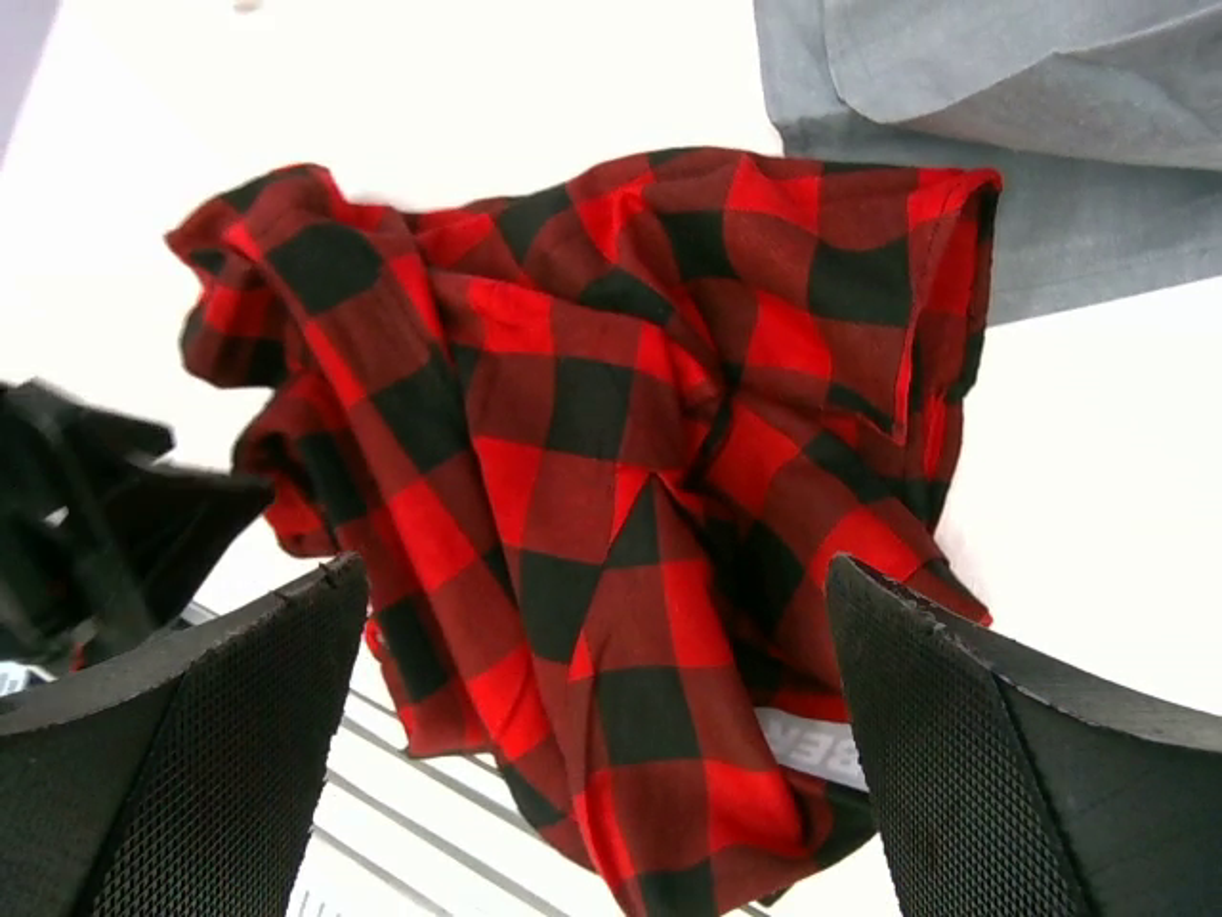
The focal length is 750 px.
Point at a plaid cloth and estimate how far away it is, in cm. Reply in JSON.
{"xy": [596, 411], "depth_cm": 29.4}
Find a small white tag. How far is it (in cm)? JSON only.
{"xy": [812, 746], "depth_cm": 27.4}
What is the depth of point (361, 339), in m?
0.31
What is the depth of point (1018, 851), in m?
0.08
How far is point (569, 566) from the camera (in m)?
0.29
